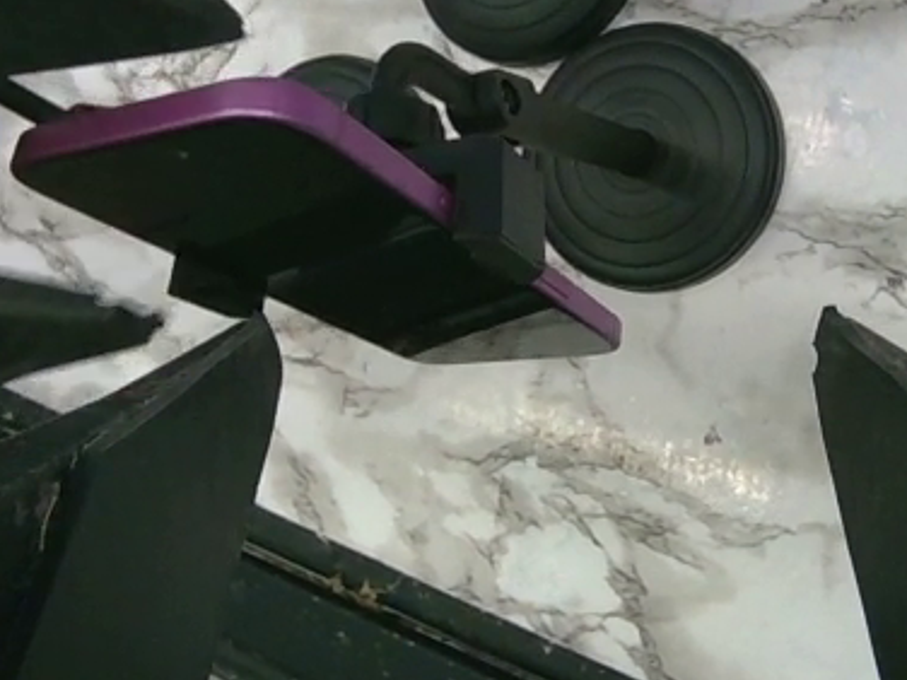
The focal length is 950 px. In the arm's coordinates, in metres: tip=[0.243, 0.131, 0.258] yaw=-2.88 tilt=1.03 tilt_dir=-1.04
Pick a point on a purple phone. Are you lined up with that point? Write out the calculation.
Purple phone: at (252, 172)
Spot straight below the gripper: (818, 317)
Offset right in the image ~ -0.056 m
Offset up in the image ~ 0.030 m
Image right, in the arm's axes = (cos(yaw), sin(yaw)) = (cos(-2.88), sin(-2.88)) = (-0.966, -0.259)
Image up, in the arm's axes = (-sin(yaw), cos(yaw)) = (0.259, -0.966)
Move = offset right * image right + offset up * image up = -0.056 * (-0.966, -0.259) + 0.030 * (0.259, -0.966) = (0.062, -0.014) m
New position = tip + move = (0.243, 0.131) + (0.062, -0.014) = (0.305, 0.117) m
Distance to move = sqrt(0.062**2 + (-0.014)**2) = 0.064 m
Lined up (within 0.02 m)? 0.064 >= 0.02, so no
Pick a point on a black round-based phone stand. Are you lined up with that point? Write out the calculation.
Black round-based phone stand: at (669, 232)
Spot straight below the gripper: (818, 317)
Offset right in the image ~ -0.057 m
Offset up in the image ~ 0.035 m
Image right, in the arm's axes = (cos(yaw), sin(yaw)) = (cos(-2.88), sin(-2.88)) = (-0.966, -0.259)
Image up, in the arm's axes = (-sin(yaw), cos(yaw)) = (0.259, -0.966)
Move = offset right * image right + offset up * image up = -0.057 * (-0.966, -0.259) + 0.035 * (0.259, -0.966) = (0.064, -0.019) m
New position = tip + move = (0.243, 0.131) + (0.064, -0.019) = (0.307, 0.112) m
Distance to move = sqrt(0.064**2 + (-0.019)**2) = 0.067 m
Lined up (within 0.02 m)? 0.067 >= 0.02, so no
